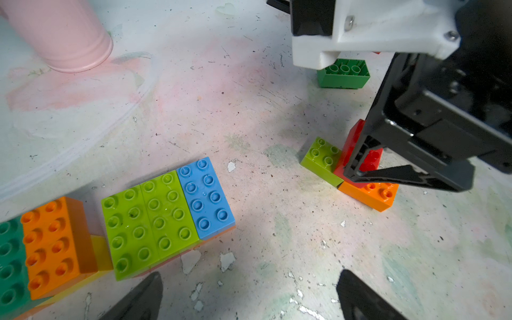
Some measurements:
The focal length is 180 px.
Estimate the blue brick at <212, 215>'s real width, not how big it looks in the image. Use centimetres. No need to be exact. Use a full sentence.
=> Width-wise, the blue brick at <212, 215> comes in at 3cm.
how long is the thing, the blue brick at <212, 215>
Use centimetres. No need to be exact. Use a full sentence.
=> In real life, the blue brick at <212, 215> is about 6cm long.
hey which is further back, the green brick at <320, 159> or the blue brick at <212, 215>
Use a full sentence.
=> Comparing the green brick at <320, 159> with the blue brick at <212, 215>, the object at greater depth is the green brick.
